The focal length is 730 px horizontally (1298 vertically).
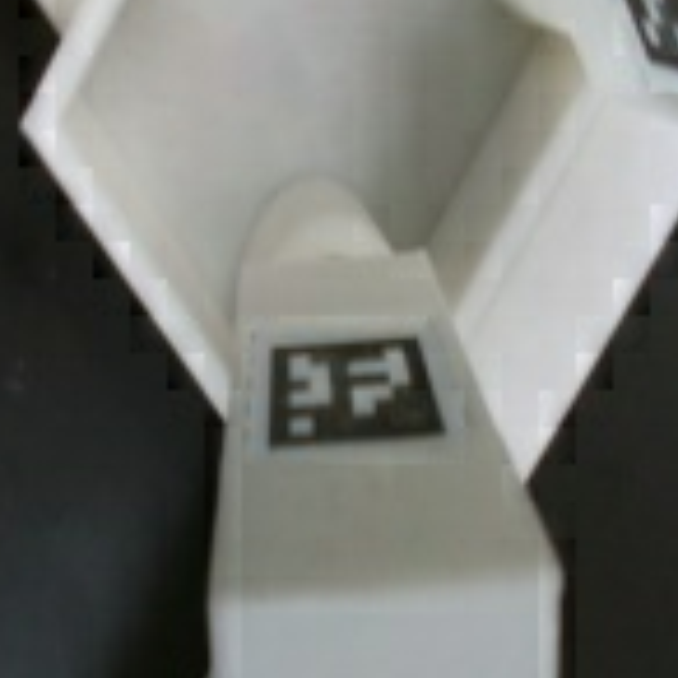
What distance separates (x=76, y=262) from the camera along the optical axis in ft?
0.481

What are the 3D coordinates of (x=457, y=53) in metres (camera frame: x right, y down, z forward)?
(0.024, -0.033, 0.152)

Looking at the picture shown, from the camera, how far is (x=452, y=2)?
15.0cm

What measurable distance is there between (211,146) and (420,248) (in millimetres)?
45

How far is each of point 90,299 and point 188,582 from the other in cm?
4.1

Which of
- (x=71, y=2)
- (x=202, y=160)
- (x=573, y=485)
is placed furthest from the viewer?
(x=573, y=485)

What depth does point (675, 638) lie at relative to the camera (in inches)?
7.49

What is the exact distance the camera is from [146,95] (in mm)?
142

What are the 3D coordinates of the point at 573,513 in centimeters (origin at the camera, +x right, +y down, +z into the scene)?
(5.7, 2.4, 17.8)

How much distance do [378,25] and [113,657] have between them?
0.314 ft

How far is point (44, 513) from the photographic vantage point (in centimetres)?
15.3

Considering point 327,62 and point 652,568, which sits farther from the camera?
point 652,568

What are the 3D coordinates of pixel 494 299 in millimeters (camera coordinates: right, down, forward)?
(28, -4, 135)

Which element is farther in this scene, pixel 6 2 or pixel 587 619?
pixel 587 619

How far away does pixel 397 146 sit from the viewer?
153 millimetres

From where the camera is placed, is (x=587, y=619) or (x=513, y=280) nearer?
(x=513, y=280)

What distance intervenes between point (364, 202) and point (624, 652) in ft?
0.320

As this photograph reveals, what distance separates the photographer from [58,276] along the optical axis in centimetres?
14.6

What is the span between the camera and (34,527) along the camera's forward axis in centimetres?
15.3

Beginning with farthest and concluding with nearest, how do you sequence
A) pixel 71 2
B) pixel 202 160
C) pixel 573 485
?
pixel 573 485 → pixel 202 160 → pixel 71 2

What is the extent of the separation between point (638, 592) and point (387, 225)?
3.44 inches

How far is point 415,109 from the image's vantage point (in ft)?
0.500

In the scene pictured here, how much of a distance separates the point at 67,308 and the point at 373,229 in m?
0.063
